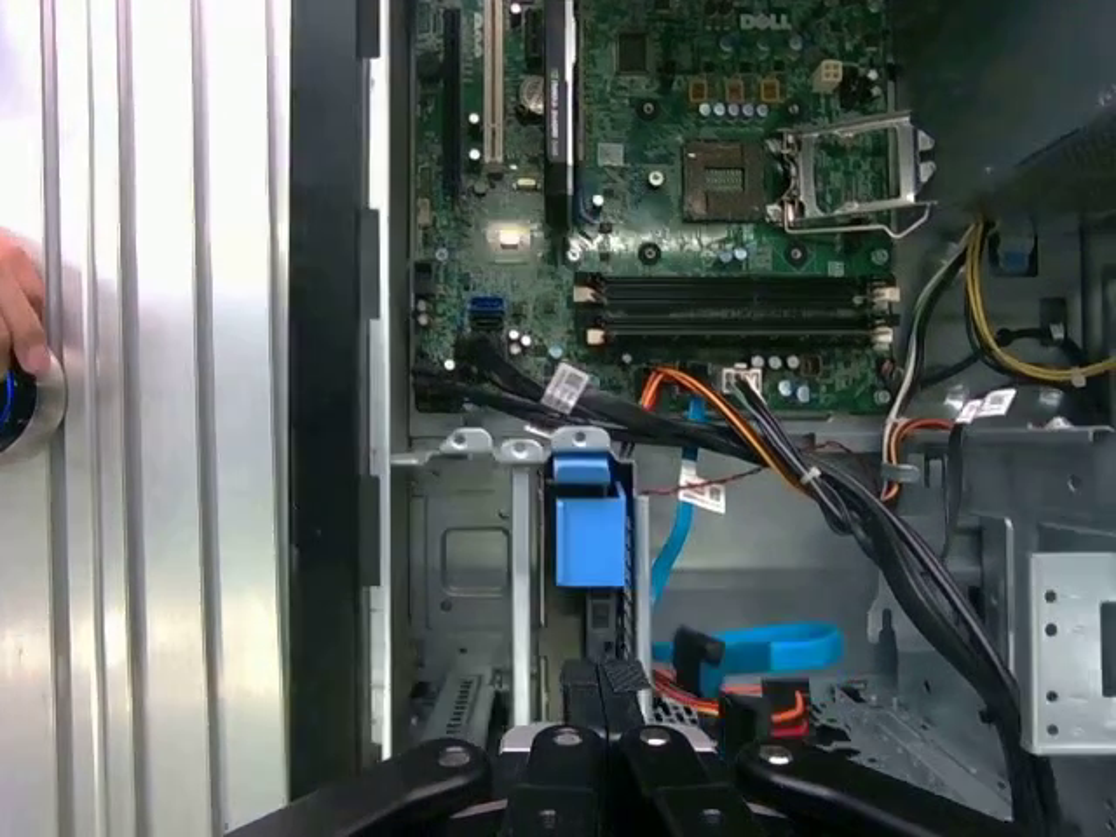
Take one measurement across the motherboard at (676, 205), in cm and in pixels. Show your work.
True size ≈ 23.3 cm
Edges: (416, 204), (895, 207)
Size in pixels = √((895 − 416)² + (207 − 204)²) = 479 px
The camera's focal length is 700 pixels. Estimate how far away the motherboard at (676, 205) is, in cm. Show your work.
Depth = focal length × true size ÷ size in pixels = 700 × 23.3 ÷ 479 = 34.1 cm
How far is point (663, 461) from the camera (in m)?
0.365
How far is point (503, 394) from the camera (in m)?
0.293
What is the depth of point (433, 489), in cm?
36.1
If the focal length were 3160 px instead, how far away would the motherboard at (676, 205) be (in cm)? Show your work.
Depth = focal length × true size ÷ size in pixels = 3160 × 23.3 ÷ 479 = 153.7 cm
